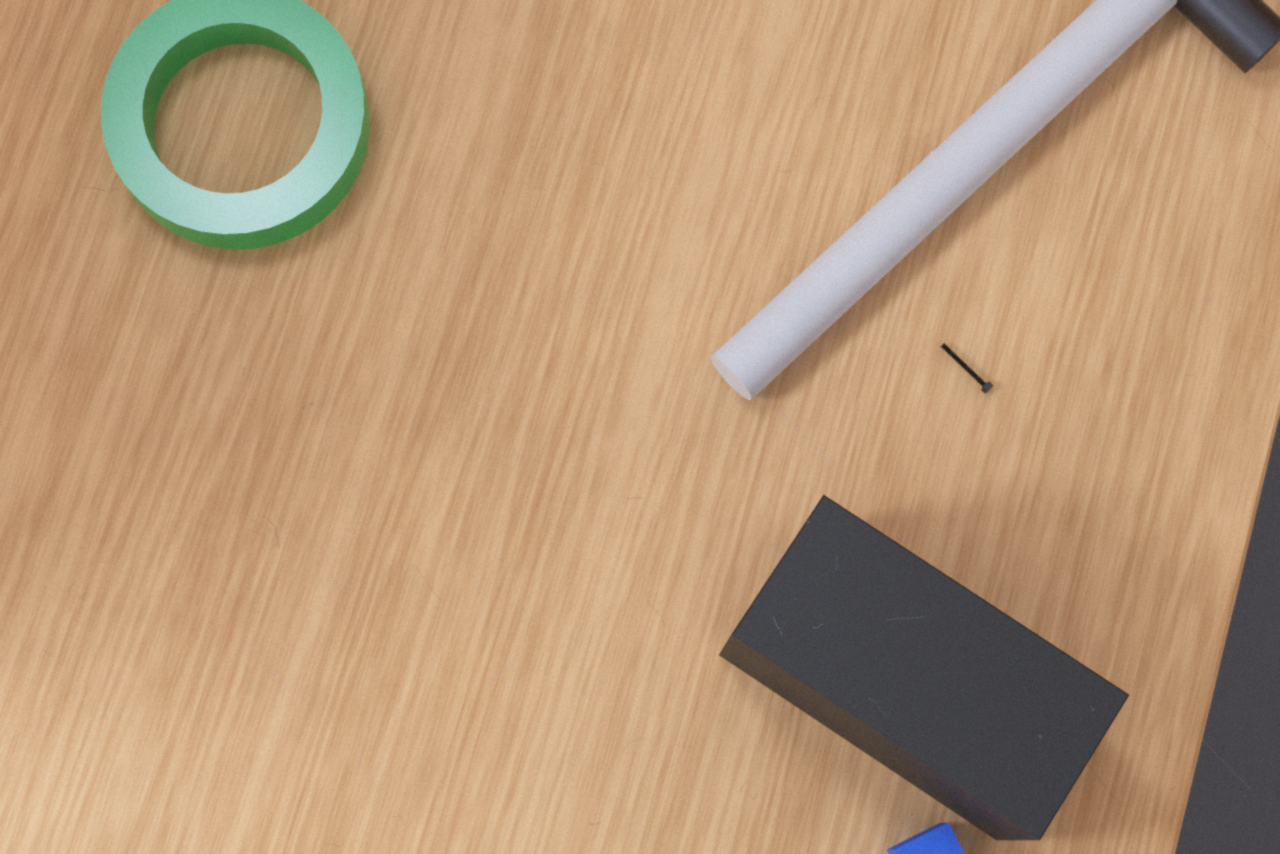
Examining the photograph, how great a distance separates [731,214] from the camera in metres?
0.911

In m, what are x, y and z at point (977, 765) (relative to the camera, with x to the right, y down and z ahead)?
(0.125, 0.125, 0.779)

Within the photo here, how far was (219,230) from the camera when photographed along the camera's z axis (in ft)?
2.892

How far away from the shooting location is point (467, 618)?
2.874 ft

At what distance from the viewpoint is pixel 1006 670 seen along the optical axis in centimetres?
78.6

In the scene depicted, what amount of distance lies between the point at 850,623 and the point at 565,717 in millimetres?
143

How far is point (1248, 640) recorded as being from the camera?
1.514 m

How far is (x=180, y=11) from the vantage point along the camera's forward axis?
90.0cm

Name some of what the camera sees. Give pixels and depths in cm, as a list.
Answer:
- box (924, 675): 78.5 cm

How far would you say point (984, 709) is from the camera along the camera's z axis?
2.569 feet

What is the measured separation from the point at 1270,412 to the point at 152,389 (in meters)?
0.475

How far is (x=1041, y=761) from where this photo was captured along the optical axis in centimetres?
78.0

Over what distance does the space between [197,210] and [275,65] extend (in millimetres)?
82

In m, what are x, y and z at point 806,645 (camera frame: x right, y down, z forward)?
(0.062, 0.082, 0.787)

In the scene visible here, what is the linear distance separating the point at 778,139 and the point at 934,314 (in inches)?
4.03
